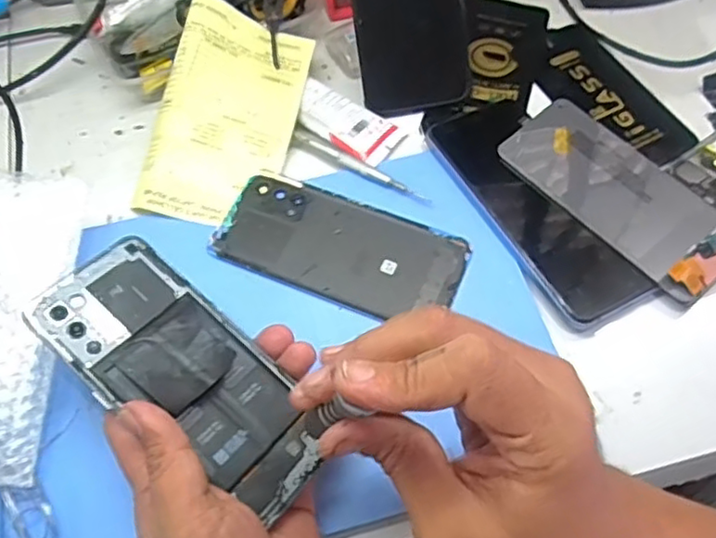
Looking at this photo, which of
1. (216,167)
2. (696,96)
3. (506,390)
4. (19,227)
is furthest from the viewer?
(696,96)

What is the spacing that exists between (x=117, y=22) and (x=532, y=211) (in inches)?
12.36

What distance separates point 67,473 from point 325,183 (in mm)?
229

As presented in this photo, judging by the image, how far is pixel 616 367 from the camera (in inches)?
15.02

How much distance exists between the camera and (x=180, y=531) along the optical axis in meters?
0.262

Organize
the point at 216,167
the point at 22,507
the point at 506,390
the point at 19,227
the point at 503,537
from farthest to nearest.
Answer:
1. the point at 216,167
2. the point at 19,227
3. the point at 22,507
4. the point at 503,537
5. the point at 506,390

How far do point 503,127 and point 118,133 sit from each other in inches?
10.84

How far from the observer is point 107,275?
340 mm

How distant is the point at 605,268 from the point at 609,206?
0.044 meters

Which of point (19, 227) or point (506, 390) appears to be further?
point (19, 227)

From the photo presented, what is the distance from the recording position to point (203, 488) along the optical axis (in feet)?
0.923

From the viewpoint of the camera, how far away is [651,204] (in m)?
0.421

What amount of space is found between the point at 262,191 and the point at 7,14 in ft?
0.944

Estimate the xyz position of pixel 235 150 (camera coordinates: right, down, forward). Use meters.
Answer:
(-0.082, -0.079, 0.441)

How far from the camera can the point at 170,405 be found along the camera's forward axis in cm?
30.9

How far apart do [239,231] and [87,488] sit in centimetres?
17.2

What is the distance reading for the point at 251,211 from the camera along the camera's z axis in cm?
43.0

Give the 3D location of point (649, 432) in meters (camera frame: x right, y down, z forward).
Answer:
(0.162, 0.091, 0.366)

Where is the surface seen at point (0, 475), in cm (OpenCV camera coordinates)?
(-18.1, 10.5, 33.4)

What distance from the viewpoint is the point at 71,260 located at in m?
0.380

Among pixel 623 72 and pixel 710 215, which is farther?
pixel 623 72

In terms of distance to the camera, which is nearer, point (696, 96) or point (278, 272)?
point (278, 272)

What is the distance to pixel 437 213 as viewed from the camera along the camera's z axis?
16.76 inches
